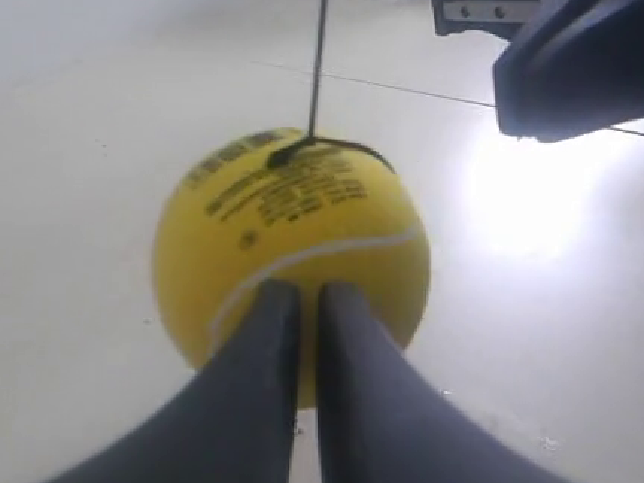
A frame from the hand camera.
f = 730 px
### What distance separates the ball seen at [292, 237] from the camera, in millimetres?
128 millimetres

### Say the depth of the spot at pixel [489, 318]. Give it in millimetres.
485 millimetres

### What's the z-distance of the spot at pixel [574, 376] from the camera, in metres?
0.443 metres

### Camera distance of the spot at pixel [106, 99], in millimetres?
774 millimetres

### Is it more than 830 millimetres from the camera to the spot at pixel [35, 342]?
No

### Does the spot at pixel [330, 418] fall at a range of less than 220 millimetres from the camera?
Yes

